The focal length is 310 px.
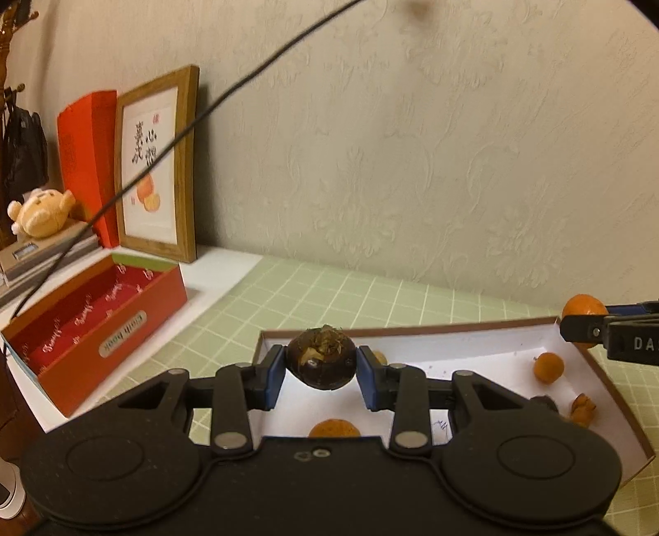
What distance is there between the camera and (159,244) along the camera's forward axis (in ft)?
1.72

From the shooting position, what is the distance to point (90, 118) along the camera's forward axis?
17.39 inches

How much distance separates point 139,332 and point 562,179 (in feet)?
1.89

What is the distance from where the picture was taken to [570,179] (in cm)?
29.9

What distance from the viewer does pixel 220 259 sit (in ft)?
1.69

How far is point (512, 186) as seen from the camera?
34.3cm

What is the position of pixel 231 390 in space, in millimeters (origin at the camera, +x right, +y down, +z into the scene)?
(-28, 33, 85)

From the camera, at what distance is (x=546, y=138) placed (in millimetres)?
291

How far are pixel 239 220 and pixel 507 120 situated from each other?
1.521ft

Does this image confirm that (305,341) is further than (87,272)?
No

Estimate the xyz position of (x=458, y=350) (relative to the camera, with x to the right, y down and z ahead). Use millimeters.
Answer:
(140, 73, 291)

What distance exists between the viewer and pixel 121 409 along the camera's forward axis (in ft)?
0.21

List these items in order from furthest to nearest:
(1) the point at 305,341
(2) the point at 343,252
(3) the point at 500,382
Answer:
(2) the point at 343,252
(3) the point at 500,382
(1) the point at 305,341

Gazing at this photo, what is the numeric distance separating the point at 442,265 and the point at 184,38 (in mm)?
617

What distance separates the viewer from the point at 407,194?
40.8cm

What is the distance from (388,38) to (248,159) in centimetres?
29.4

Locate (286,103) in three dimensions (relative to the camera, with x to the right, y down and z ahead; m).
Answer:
(-0.057, -0.266, 0.407)

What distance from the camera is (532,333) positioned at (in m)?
0.28

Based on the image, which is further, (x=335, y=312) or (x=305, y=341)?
(x=335, y=312)

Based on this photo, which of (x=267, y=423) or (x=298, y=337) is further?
(x=267, y=423)

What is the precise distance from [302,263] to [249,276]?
3.33 inches

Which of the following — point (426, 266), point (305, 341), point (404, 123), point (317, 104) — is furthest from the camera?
point (426, 266)

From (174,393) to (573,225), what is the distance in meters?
0.48
